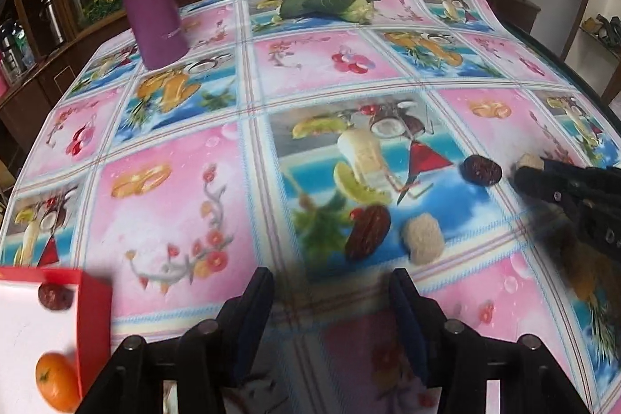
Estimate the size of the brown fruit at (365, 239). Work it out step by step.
True span ≈ 3.0 cm
Edge pixels: (357, 261), (380, 204)
Span in pixels = √((380 - 357)² + (261 - 204)²) = 61 px
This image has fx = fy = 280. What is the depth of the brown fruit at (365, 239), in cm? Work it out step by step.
Distance = focal length × true span / span in pixels = 280 × 3.0 / 61 = 13.8 cm
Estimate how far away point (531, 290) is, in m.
0.119
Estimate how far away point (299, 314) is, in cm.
11.6
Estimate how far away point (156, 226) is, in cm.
13.9
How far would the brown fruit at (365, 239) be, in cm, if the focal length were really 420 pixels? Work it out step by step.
Distance = focal length × true span / span in pixels = 420 × 3.0 / 61 = 20.7 cm
